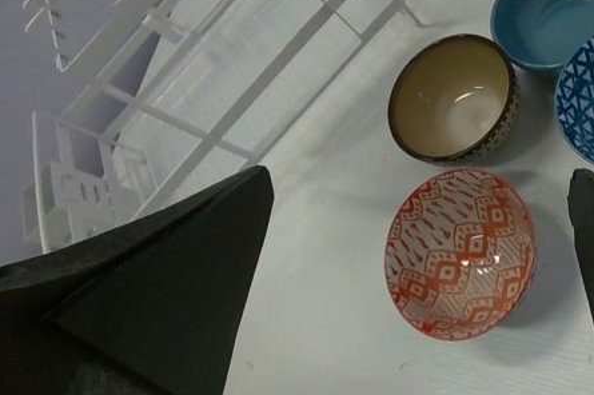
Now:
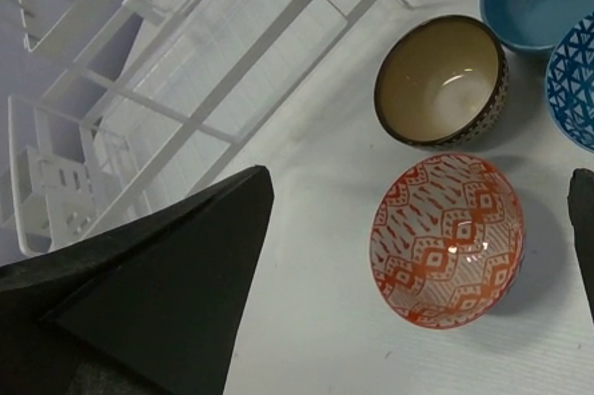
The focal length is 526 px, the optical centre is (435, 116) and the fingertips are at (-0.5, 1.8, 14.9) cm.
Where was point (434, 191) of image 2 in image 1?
[447, 205]
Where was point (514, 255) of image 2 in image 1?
[525, 268]
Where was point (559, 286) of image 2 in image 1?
[570, 299]
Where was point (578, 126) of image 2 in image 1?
[587, 142]
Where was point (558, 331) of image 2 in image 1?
[569, 343]
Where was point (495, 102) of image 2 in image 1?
[506, 118]
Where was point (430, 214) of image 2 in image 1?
[443, 228]
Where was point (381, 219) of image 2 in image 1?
[395, 233]
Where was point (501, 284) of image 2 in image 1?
[512, 297]
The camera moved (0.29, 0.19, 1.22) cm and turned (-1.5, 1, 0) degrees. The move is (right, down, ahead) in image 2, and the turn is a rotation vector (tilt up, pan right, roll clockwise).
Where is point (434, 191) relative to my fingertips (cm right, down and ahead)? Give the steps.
Match in image 1: (447, 205)
Lens distortion: small
Without the rotation = (447, 205) rotated by (1.5, -1, 0) degrees = (438, 191)
Parallax in x = 438 − 434 = 4 px, too small to triangulate
Depth by eye ≈ 40.1 cm
Right of the camera = (x − centre x) × depth / focal length = (434 − 435) × 40.1 / 526 = -0.1 cm
Down from the camera = (y − centre y) × depth / focal length = (191 − 116) × 40.1 / 526 = 5.7 cm
From the fingertips = (right, down, depth) − fingertips = (-0.1, 5.7, 40.1) − (-0.5, 1.8, 14.9) = (0.4, 3.9, 25.2) cm
Would closing now pinch that exact spot? no
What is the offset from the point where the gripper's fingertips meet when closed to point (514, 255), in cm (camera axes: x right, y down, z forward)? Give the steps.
Match in image 1: (525, 268)
Lens distortion: small
Without the rotation = (525, 268) rotated by (1.5, -1, 0) degrees = (515, 253)
Parallax in y = 253 − 255 = -2 px, too small to triangulate
Depth by eye ≈ 36.1 cm
Right of the camera = (x − centre x) × depth / focal length = (514 − 435) × 36.1 / 526 = 5.4 cm
Down from the camera = (y − centre y) × depth / focal length = (255 − 116) × 36.1 / 526 = 9.5 cm
From the fingertips = (right, down, depth) − fingertips = (5.4, 9.5, 36.1) − (-0.5, 1.8, 14.9) = (5.9, 7.7, 21.2) cm
Would closing now pinch that exact spot? no
